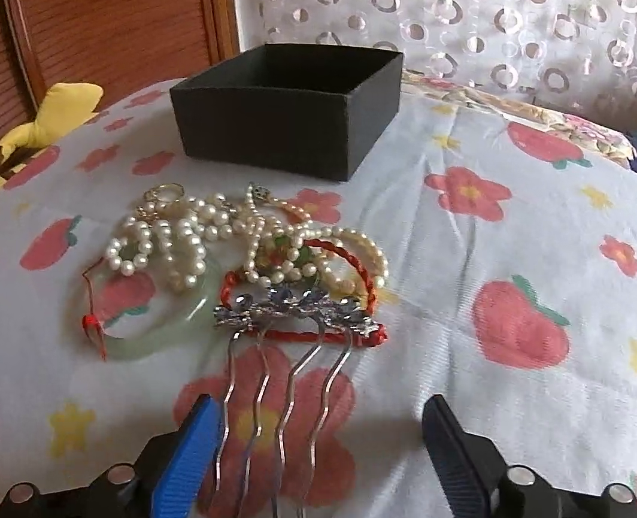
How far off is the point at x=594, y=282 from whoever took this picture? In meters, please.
~0.158 m
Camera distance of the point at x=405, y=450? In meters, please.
~0.109 m
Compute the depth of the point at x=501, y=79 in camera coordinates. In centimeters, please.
~163.1 cm
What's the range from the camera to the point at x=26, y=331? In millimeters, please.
~149 mm
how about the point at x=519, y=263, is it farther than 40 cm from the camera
no
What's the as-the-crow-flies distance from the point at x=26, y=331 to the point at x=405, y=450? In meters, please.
~0.193 m
